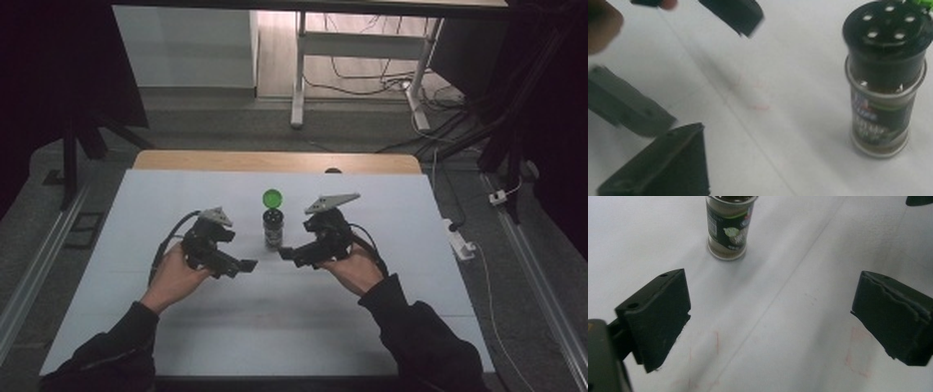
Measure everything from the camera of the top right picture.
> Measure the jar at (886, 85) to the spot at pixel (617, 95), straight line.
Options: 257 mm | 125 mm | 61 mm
125 mm
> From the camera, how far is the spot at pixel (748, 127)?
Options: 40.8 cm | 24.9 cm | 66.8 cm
24.9 cm
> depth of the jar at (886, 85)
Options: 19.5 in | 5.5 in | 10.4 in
5.5 in
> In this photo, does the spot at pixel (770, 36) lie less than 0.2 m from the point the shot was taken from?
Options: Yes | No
No
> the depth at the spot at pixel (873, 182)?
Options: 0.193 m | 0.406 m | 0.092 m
0.193 m
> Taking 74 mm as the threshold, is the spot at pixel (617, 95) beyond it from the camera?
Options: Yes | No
Yes
